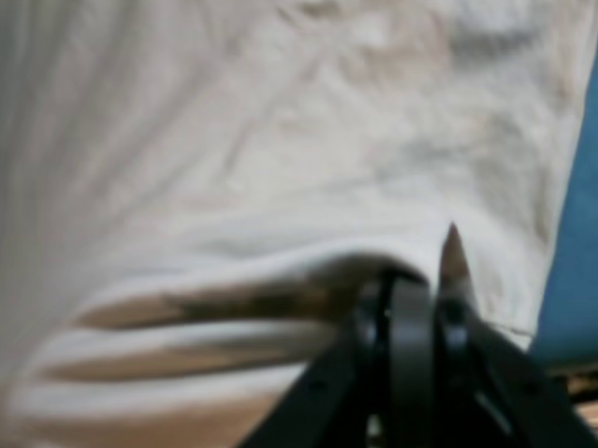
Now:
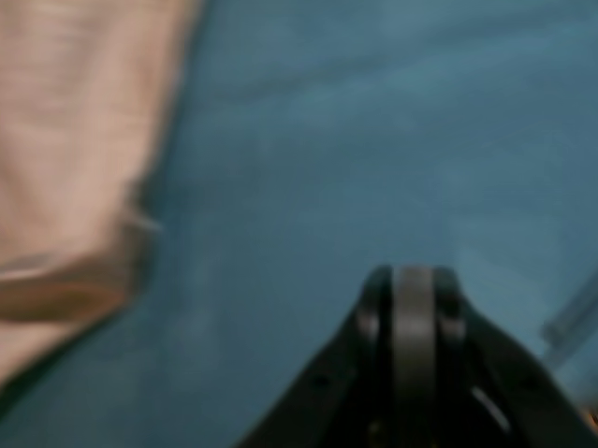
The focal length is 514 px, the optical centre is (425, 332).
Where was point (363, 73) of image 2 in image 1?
out of view
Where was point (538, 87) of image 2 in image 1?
out of view
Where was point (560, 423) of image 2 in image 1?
on the gripper
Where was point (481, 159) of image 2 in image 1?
out of view
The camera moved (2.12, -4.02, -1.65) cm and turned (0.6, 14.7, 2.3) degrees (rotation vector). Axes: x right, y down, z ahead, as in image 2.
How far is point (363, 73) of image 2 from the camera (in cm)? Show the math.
Same point in image 1: out of view, so can't triangulate
Depth ≈ 23.7 cm
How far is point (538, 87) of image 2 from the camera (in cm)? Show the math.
Same point in image 1: out of view, so can't triangulate
Depth ≈ 23.3 cm
